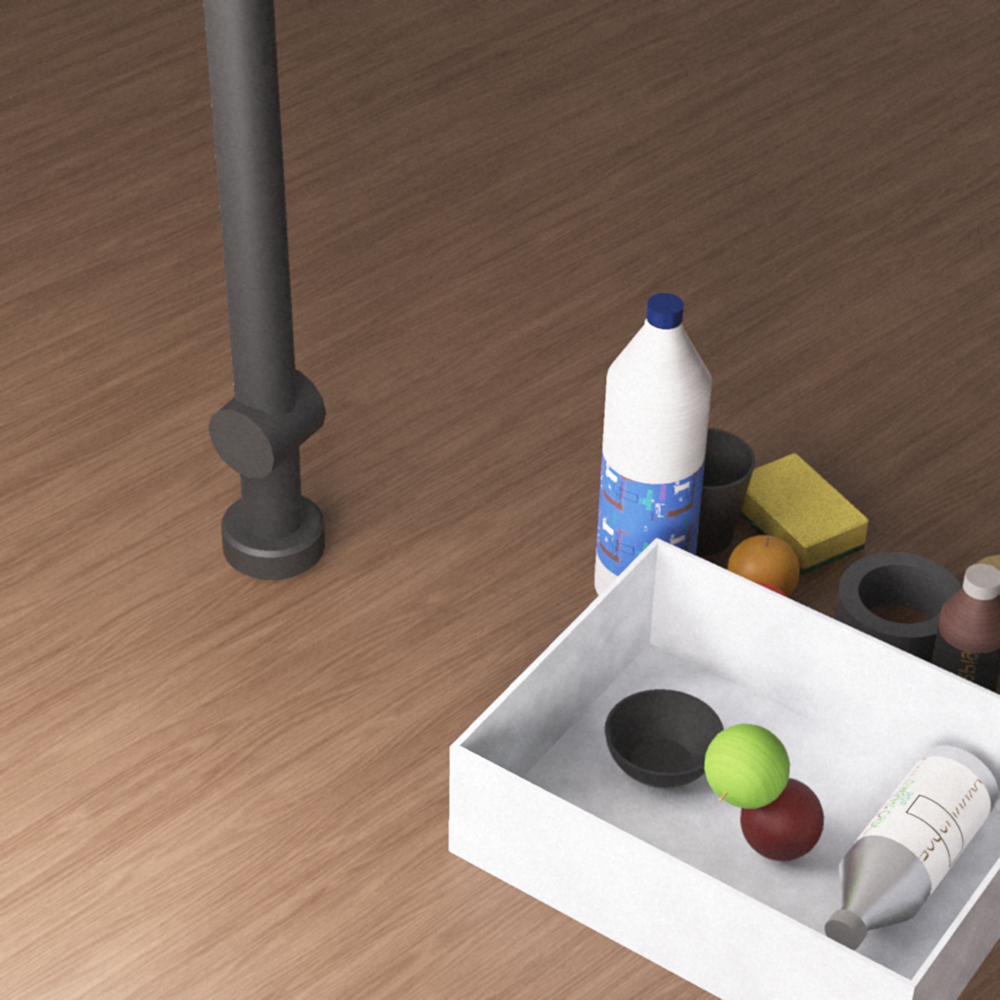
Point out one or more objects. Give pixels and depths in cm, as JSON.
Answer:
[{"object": "sponge", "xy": [803, 513], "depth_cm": 226.7}]

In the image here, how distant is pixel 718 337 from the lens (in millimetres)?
2528

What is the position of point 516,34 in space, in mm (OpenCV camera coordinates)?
(20, -557, 2980)

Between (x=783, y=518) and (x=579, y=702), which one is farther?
(x=783, y=518)

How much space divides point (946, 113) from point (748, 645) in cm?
99.3

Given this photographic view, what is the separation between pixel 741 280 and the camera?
2604 millimetres

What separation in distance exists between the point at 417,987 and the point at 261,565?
47.7cm

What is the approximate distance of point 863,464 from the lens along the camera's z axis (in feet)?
7.803

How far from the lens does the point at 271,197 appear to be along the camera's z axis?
6.563 ft

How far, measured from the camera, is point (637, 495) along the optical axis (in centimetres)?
212.2

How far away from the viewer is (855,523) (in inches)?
88.91

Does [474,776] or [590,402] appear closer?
[474,776]

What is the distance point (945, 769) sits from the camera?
197.7 cm

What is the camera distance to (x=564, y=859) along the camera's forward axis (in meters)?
1.912

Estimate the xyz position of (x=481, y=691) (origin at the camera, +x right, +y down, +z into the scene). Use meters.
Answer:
(-0.016, 0.164, 2.135)

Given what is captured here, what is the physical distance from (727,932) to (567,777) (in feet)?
0.850

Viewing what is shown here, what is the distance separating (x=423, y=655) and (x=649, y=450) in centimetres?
27.3

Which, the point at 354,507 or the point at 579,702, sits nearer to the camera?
the point at 579,702
